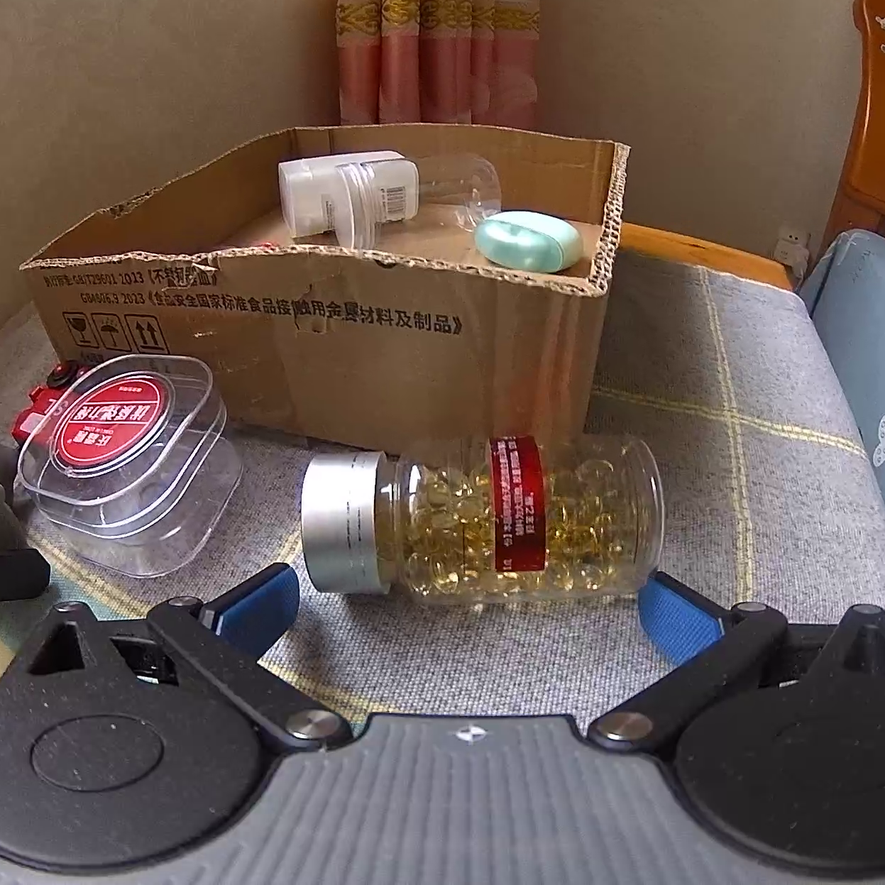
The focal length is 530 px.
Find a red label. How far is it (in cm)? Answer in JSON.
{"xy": [517, 473], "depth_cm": 12.3}
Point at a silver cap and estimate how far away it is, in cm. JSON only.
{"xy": [336, 505], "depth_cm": 11.7}
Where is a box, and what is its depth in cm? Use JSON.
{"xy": [387, 351], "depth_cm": 15.1}
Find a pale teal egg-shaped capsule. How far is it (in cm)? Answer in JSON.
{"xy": [537, 242], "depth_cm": 25.2}
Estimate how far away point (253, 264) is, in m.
0.14
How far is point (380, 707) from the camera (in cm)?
12.9
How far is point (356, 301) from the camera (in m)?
0.14
